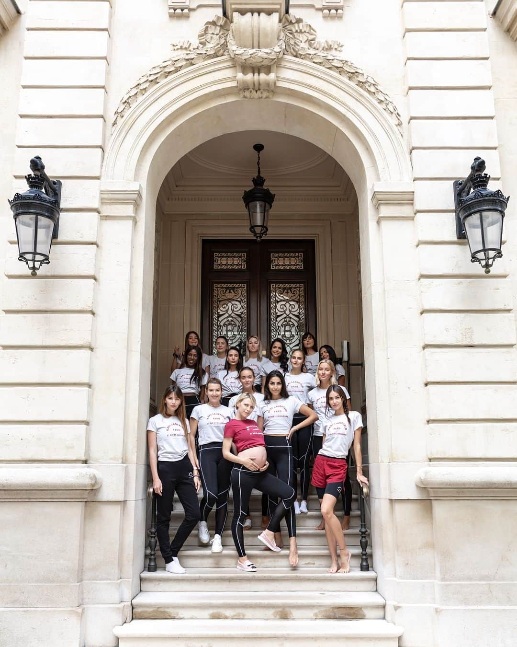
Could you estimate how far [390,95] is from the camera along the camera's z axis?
7.08 m

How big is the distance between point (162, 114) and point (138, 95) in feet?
1.17

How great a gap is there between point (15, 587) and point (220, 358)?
408cm

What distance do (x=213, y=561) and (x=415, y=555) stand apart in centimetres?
219

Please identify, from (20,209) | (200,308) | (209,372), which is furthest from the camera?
(200,308)

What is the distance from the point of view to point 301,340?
362 inches

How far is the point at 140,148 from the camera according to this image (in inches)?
273

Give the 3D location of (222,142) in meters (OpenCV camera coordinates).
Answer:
(-0.60, -3.01, 9.80)

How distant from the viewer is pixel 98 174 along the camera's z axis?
672 centimetres

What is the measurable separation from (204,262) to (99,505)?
5678mm

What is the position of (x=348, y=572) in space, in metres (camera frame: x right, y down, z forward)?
(0.96, 2.66, 6.30)

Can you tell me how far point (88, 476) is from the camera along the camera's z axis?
581 centimetres

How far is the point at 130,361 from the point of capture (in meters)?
6.50

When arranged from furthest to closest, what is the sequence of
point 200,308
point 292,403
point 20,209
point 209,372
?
point 200,308
point 209,372
point 292,403
point 20,209

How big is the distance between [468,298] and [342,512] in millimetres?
3121

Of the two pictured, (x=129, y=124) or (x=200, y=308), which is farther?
(x=200, y=308)

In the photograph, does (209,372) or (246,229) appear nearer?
(209,372)

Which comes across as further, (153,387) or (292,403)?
(153,387)

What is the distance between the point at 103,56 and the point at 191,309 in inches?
178

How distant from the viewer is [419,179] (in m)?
6.74

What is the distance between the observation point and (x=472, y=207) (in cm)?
611

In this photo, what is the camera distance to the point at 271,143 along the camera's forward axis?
389 inches

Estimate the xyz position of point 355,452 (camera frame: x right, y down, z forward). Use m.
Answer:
(1.07, 1.41, 6.46)
